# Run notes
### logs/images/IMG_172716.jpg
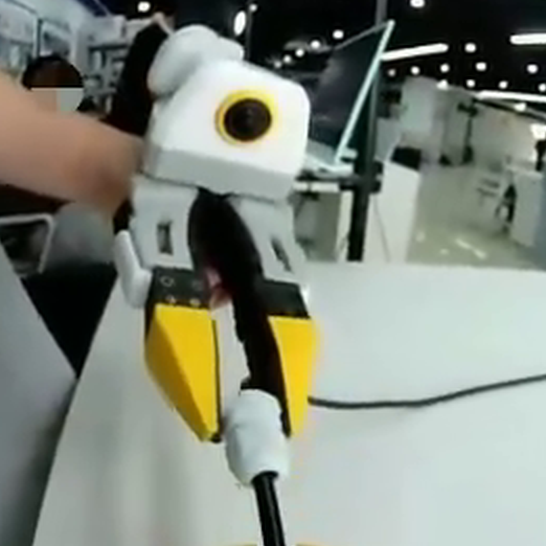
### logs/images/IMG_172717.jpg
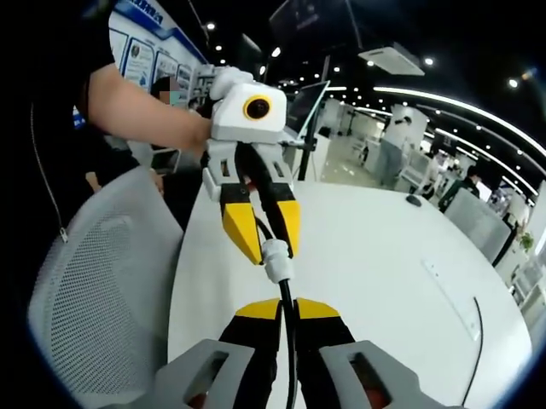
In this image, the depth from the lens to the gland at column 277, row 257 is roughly 124 mm.
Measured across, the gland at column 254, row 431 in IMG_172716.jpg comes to 20 mm.
